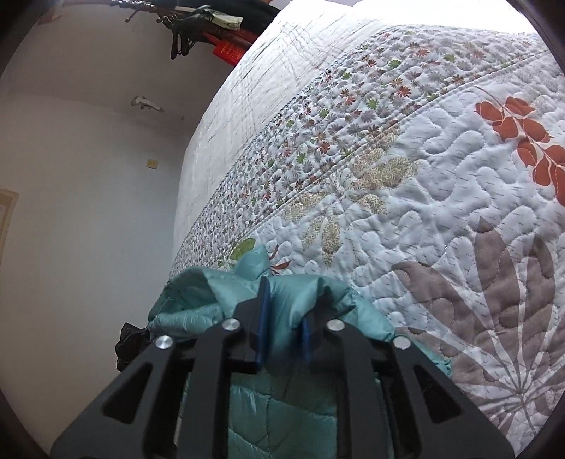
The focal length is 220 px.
Which is farther from the spot the photo was taken from, the quilted bedspread near 441,198 or point 328,168? Point 328,168
Depth estimate for point 271,46, please. I need it in inches. 16 inches
how far away is point 454,302 from point 218,154
I need it in inches. 20 inches
What is the distance between the camera and point 218,154 in inches? 19 inches
Measure point 102,278 to the quilted bedspread near 441,198, straight line. I need it in inches. 58 inches
